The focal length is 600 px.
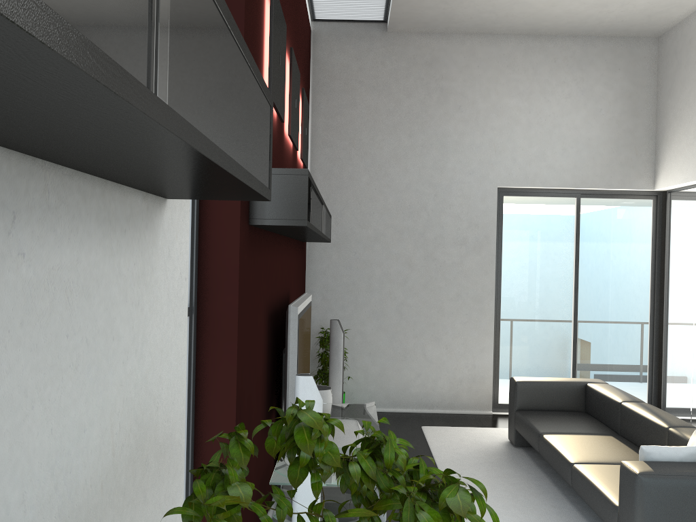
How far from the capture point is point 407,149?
7.15 m

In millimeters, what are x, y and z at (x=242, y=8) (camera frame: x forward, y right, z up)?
(2906, -506, 1217)

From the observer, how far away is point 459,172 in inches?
281

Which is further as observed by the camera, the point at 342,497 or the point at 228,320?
the point at 342,497

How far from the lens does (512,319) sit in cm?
725

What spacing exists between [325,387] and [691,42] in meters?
5.29

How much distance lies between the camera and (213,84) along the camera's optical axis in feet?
3.37

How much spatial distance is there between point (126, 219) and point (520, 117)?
254 inches

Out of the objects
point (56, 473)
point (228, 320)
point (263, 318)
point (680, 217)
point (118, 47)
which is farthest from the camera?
point (680, 217)

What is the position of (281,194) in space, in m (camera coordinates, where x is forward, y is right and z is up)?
(3.16, -0.35, 0.35)

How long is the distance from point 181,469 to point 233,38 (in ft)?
4.63

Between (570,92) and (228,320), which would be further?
(570,92)

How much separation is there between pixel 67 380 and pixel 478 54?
270 inches

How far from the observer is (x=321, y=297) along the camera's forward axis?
23.5ft

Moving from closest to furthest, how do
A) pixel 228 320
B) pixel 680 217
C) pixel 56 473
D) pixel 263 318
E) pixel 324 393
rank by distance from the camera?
pixel 56 473 < pixel 228 320 < pixel 263 318 < pixel 324 393 < pixel 680 217

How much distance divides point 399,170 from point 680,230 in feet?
10.7

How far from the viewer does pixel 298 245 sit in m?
6.13

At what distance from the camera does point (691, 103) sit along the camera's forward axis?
6.38 m

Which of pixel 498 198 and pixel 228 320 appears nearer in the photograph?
pixel 228 320

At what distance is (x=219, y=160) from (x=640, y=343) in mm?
7343

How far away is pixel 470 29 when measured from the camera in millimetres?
7006

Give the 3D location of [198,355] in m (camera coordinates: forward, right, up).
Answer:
(2.92, -0.73, -0.46)

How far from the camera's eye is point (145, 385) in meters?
1.62
